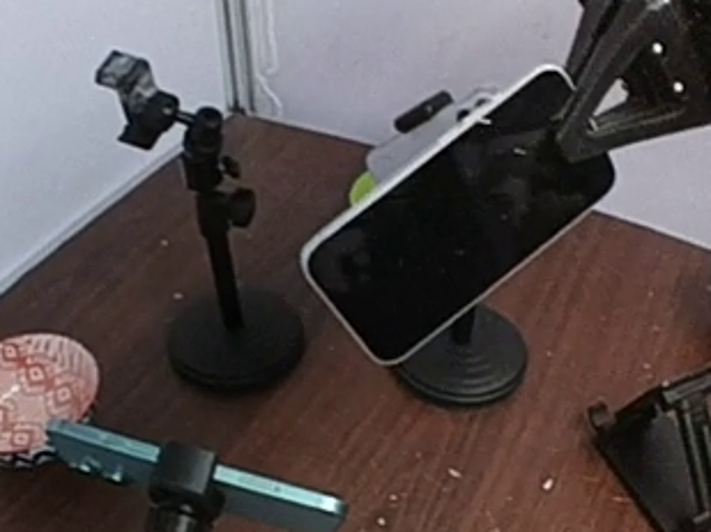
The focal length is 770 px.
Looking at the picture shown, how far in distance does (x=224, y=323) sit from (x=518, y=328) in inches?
9.87

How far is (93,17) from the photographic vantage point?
0.75 meters

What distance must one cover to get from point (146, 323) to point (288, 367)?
142 millimetres

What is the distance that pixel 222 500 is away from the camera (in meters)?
0.34

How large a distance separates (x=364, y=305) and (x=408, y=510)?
0.745 feet

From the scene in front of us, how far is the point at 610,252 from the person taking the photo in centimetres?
74.8

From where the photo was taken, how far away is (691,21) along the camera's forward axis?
0.31 meters

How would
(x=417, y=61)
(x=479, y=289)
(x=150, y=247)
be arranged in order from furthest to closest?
(x=417, y=61)
(x=150, y=247)
(x=479, y=289)

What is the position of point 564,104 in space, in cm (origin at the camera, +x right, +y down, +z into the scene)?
(9.4, -7.3, 33.7)

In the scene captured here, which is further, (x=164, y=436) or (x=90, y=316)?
(x=90, y=316)

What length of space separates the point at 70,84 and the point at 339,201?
304 mm

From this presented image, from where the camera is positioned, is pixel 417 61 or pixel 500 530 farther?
pixel 417 61

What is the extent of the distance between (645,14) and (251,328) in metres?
0.41

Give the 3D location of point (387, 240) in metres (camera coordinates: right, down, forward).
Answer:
(0.014, -0.011, 0.337)

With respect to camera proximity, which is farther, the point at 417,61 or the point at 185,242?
the point at 417,61

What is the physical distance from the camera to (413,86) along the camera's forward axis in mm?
916

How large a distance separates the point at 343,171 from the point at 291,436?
37.6 cm

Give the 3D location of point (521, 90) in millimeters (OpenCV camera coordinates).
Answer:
(73, -77, 332)

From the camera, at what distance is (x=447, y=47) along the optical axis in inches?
34.06

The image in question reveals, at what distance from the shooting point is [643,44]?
12.46 inches

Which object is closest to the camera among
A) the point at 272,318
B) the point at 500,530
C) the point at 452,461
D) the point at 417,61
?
the point at 500,530

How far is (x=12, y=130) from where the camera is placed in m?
0.69

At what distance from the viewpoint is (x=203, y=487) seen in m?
0.32
